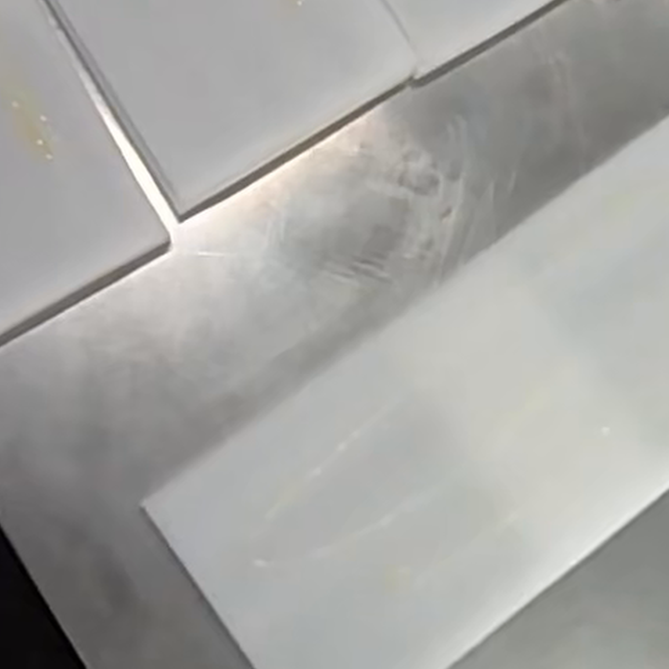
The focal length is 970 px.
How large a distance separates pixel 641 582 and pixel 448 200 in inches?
9.11

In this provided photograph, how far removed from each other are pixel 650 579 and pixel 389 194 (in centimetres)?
25.1

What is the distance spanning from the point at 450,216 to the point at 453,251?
0.020m

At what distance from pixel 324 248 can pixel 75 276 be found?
0.140 m

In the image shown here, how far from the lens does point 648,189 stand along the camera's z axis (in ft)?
1.793

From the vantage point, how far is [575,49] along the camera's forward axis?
1.906 ft

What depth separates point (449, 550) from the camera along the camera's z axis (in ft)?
1.690

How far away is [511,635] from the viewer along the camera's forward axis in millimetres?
550

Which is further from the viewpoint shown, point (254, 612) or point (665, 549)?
point (665, 549)

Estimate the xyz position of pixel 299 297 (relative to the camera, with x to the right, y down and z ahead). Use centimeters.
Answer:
(-2.0, -2.2, 54.7)

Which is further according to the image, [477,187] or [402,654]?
[477,187]

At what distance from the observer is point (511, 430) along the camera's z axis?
52.0 centimetres

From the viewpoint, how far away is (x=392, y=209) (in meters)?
0.560

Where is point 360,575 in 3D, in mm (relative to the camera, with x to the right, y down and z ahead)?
(12, 120, 512)

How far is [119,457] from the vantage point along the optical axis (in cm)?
52.8

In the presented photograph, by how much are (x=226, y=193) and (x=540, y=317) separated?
0.184m

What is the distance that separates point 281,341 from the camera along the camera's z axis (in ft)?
1.775

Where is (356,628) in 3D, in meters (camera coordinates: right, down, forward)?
(0.010, 0.146, 0.510)

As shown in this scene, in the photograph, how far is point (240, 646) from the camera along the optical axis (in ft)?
1.681

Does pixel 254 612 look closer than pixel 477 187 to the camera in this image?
Yes

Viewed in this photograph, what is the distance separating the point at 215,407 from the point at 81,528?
95 millimetres
